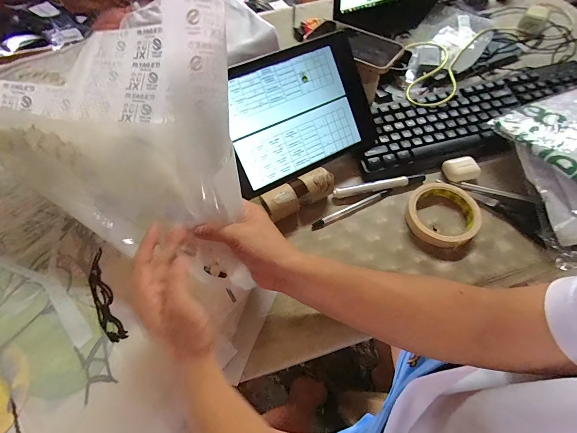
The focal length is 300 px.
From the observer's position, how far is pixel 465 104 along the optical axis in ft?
1.648

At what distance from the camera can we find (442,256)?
404mm

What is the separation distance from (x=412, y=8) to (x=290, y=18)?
0.907 feet

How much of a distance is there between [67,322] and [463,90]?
2.252ft

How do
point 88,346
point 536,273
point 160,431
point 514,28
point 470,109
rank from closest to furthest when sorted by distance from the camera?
1. point 160,431
2. point 88,346
3. point 536,273
4. point 470,109
5. point 514,28

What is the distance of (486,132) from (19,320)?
0.697m

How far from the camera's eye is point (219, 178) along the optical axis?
0.329 m

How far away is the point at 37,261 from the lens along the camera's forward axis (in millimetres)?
393

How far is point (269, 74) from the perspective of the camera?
399mm

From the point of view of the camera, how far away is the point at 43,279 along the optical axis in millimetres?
381

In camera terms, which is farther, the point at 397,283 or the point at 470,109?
the point at 470,109

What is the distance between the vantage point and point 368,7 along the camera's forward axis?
2.088 ft

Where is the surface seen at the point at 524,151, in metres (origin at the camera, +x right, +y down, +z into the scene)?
(0.338, -0.093, 0.426)

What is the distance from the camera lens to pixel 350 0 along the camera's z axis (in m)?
0.613

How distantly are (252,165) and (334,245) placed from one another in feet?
0.515

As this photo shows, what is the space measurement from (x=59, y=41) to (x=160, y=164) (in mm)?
2517

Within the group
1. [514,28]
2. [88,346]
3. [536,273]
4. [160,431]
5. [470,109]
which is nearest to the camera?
[160,431]

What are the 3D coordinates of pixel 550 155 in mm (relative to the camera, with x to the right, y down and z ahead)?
(345, -80, 390)

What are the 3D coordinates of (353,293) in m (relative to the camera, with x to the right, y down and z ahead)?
(0.066, 0.079, 0.302)

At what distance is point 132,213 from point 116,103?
0.134 metres

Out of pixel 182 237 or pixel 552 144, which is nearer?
pixel 182 237

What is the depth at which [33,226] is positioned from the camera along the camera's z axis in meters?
0.420

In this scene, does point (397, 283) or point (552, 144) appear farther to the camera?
point (552, 144)
